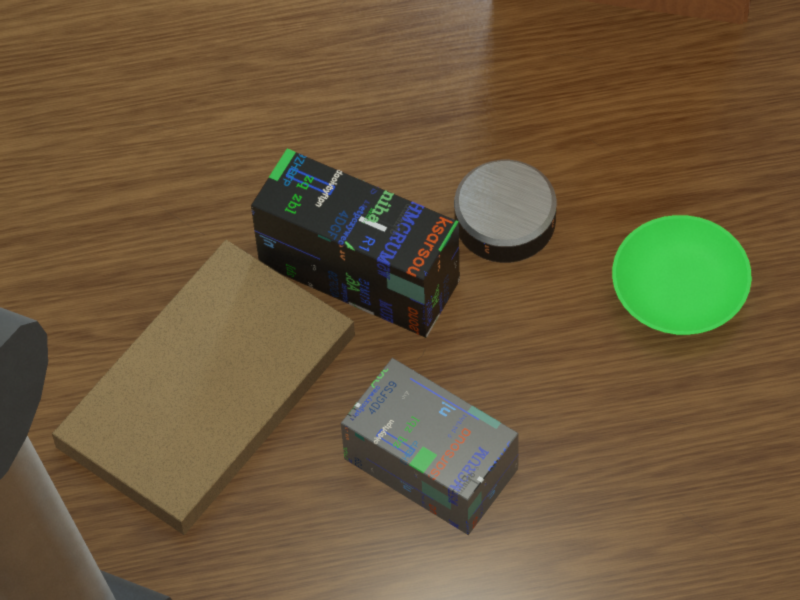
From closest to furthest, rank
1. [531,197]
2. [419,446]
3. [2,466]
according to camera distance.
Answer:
[2,466]
[419,446]
[531,197]

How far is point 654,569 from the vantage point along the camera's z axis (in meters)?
2.228

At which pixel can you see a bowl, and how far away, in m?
[681, 274], 2.357 m

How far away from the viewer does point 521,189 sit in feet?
7.764

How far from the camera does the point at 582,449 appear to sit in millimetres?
2283

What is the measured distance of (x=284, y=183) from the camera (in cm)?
230.5

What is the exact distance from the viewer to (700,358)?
2321 mm

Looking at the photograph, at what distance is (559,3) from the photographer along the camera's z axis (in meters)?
2.503

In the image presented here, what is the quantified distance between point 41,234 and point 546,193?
427mm

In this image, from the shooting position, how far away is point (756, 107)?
244.2cm

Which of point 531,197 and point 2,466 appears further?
point 531,197

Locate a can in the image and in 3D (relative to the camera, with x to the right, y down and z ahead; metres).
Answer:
(505, 211), at (0.087, -0.073, 2.356)

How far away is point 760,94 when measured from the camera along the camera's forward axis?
2.449m

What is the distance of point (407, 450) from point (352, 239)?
182mm

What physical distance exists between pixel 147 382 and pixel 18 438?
2.047 ft

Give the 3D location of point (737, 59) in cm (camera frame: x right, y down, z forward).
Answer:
(29.3, -20.8, 246.8)

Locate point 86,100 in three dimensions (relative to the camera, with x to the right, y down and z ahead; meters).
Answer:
(-0.272, -0.173, 2.467)

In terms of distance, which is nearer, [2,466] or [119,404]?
[2,466]

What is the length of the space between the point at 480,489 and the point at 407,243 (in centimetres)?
21.0
